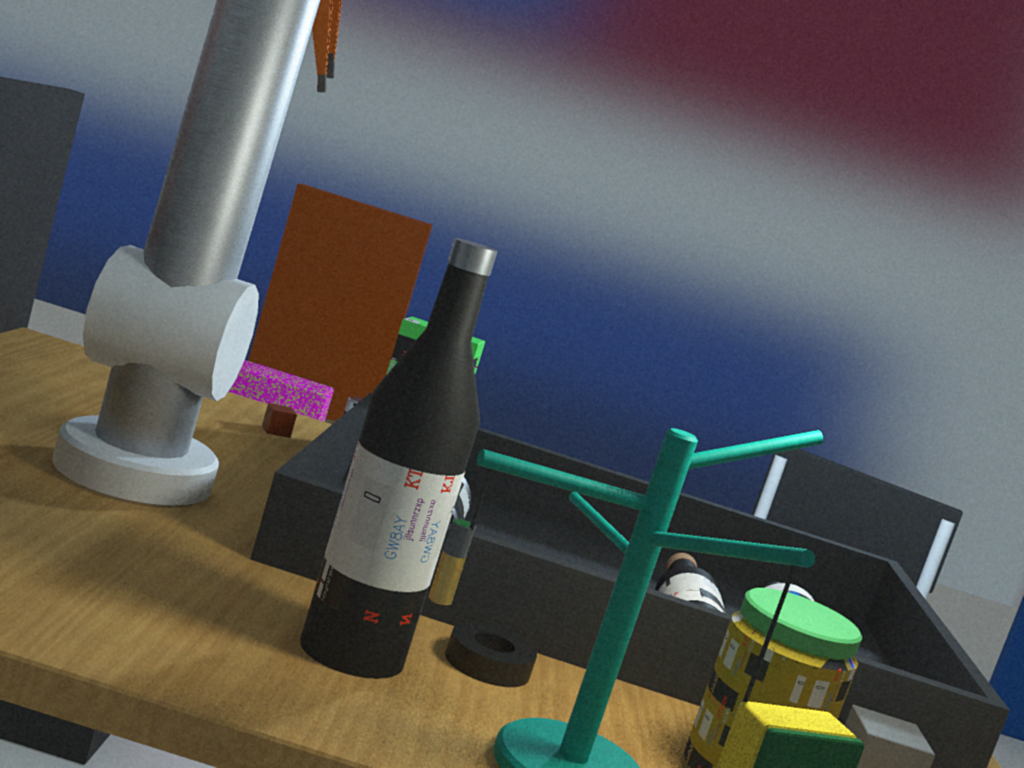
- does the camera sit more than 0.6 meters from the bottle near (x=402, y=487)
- Yes
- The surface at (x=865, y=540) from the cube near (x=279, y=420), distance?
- 1.77 meters
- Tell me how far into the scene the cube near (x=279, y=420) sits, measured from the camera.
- 1.40 meters
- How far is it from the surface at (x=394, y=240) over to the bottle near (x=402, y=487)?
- 3.64 meters
